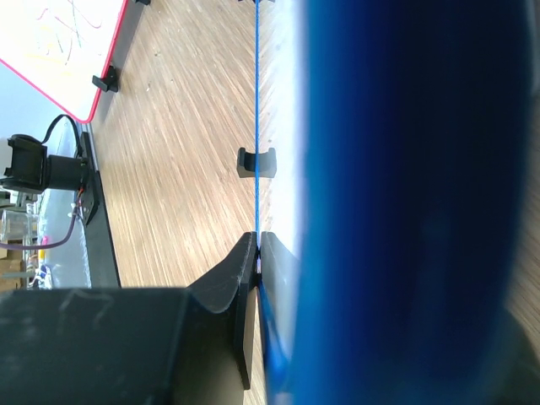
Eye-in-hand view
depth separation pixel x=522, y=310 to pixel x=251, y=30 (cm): 15.0
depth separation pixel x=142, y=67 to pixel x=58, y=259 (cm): 29.1
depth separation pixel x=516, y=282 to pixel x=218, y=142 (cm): 17.2
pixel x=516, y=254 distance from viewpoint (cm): 12.9
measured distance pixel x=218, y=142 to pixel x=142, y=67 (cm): 25.8
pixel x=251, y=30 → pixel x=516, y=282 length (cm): 25.9
